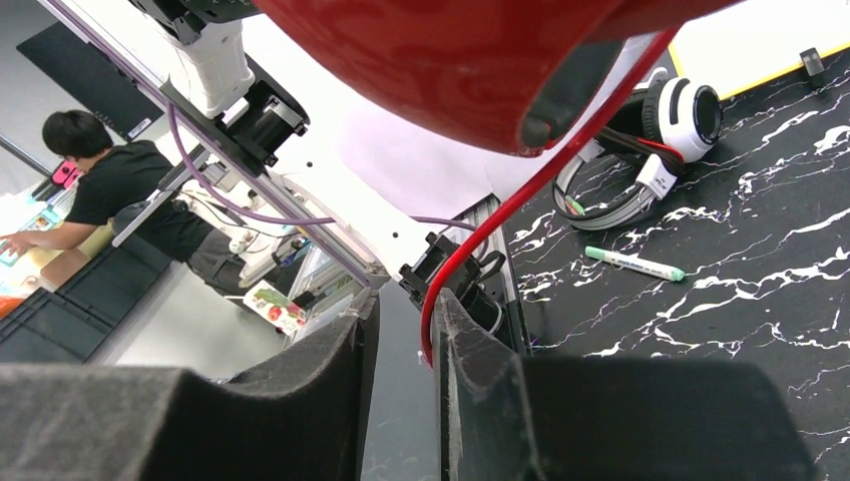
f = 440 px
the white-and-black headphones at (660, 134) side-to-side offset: Right by 273 millimetres.
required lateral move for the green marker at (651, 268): Right.
